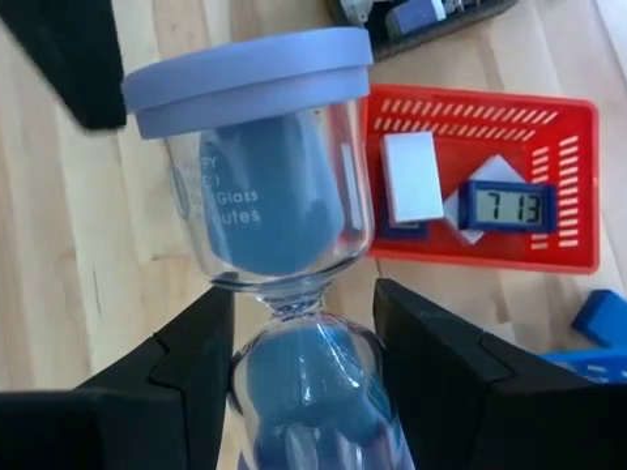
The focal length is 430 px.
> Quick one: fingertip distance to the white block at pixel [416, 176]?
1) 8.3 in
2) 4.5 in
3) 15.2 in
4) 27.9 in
1) 8.3 in
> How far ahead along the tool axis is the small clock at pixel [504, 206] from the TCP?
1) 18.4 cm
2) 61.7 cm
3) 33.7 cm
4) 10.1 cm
1) 18.4 cm
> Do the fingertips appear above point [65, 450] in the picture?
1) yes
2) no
1) yes
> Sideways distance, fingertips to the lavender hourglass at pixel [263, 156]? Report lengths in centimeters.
1.2 cm to the left.
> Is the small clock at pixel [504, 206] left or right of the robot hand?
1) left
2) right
2) right
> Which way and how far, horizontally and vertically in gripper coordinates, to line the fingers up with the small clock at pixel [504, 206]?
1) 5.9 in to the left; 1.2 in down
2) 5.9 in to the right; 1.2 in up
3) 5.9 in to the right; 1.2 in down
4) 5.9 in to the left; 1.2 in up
3) 5.9 in to the right; 1.2 in down
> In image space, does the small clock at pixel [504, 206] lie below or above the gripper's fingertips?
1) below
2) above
2) above
